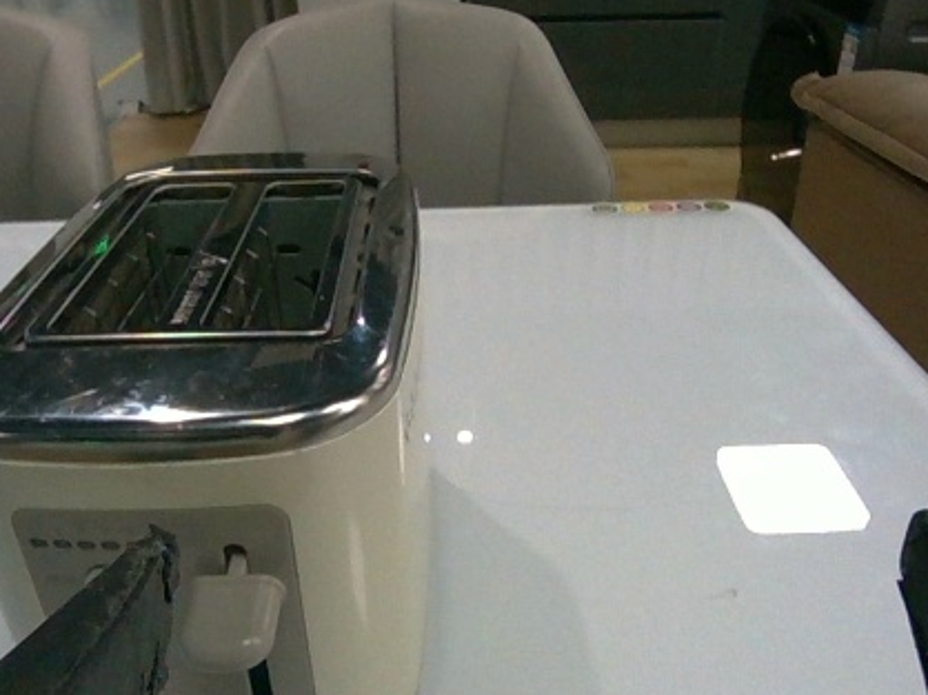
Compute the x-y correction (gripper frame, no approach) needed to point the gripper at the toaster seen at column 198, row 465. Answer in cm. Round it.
Go 7 cm to the left and 8 cm down.
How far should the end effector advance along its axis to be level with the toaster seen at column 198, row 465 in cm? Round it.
Around 12 cm to go.
